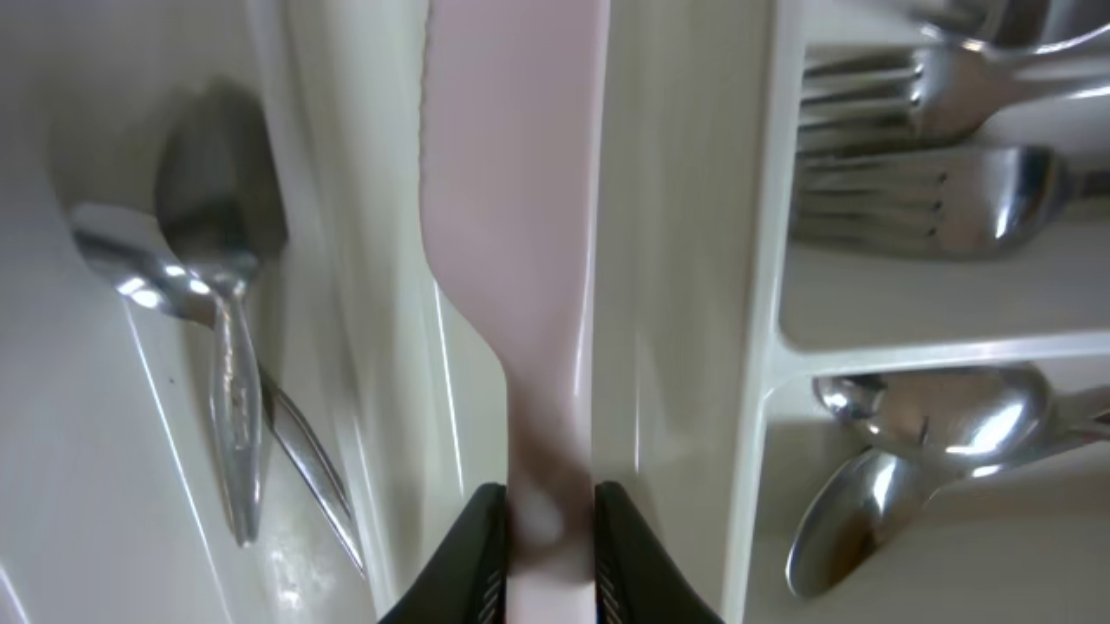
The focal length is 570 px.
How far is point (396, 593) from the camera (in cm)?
18.5
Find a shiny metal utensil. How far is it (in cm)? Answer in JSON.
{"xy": [217, 196], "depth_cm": 13.1}
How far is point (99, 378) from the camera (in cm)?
15.1
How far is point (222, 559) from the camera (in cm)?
17.7
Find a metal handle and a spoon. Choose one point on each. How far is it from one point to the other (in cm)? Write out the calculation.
Metal handle: at (236, 387), depth ≈ 15.6 cm
Spoon: at (1015, 26), depth ≈ 13.3 cm
Difference across the image ≈ 21.7 cm
Depth difference = 15.6 − 13.3 = 2.3 cm
Total distance = √(difference across the image² + depth difference²) = √(21.7² + 2.3²) = 21.8 cm
